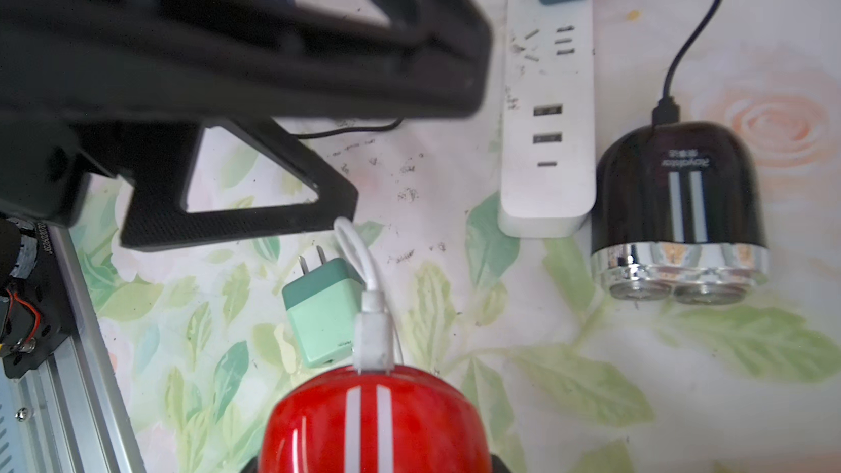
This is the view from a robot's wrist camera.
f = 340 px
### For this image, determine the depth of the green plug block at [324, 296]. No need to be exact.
approximately 0.19 metres

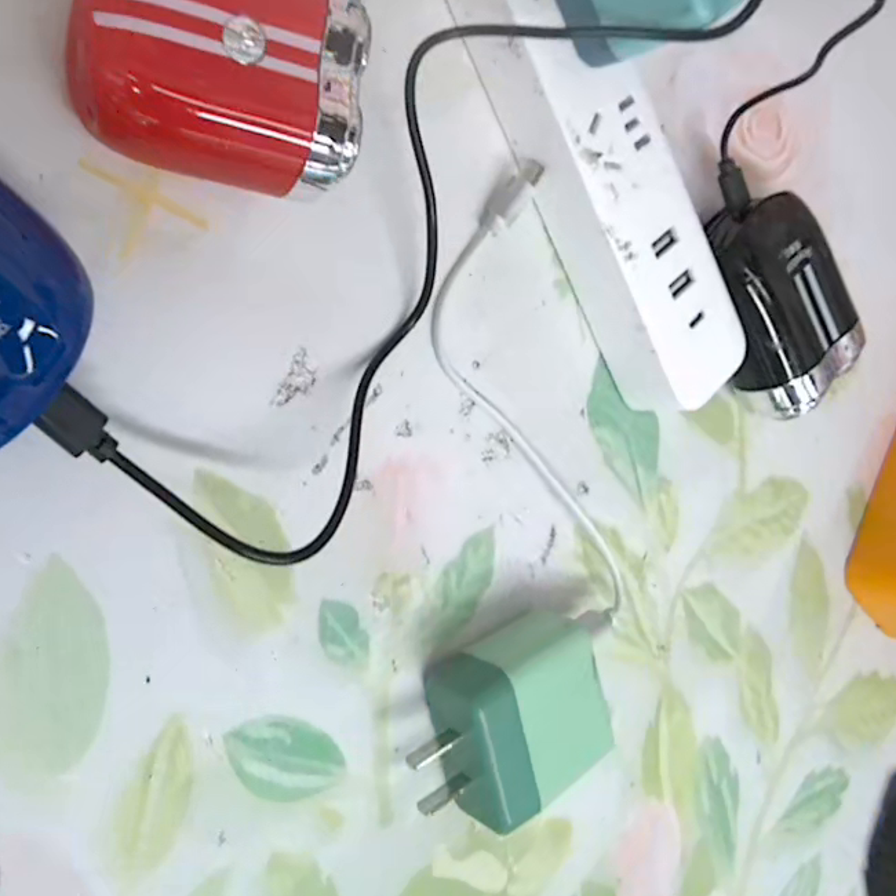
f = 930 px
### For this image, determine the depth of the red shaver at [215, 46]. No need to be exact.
approximately 0.21 metres

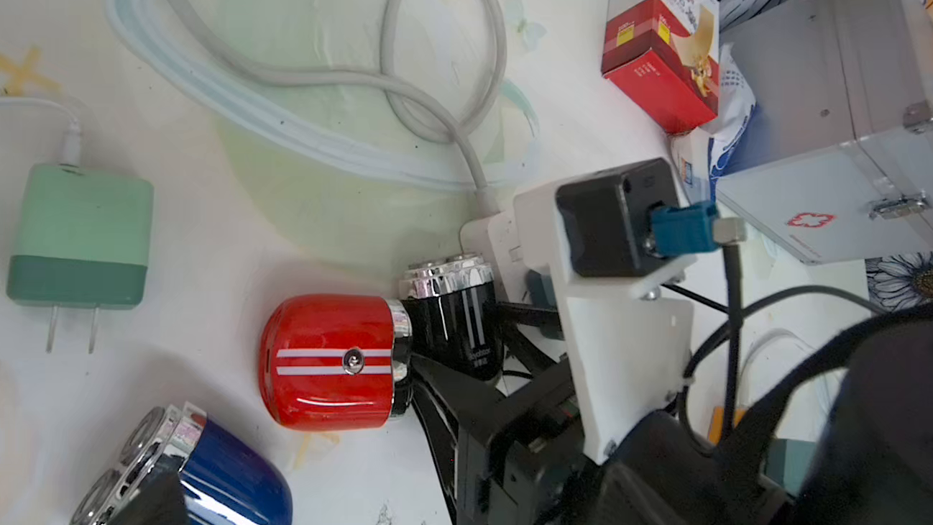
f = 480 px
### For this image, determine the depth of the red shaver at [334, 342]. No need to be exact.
approximately 0.21 metres

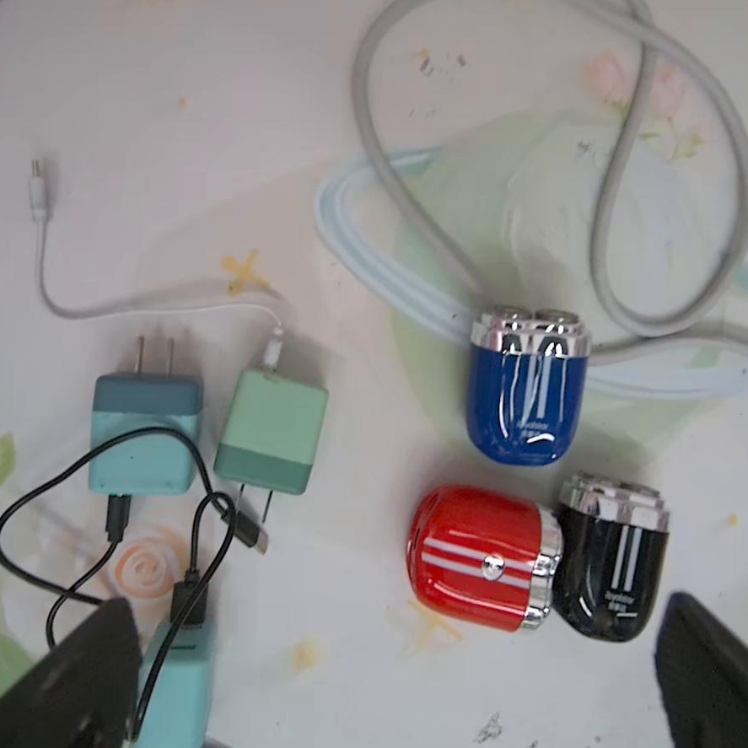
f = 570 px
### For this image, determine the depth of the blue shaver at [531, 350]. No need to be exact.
approximately 0.26 metres

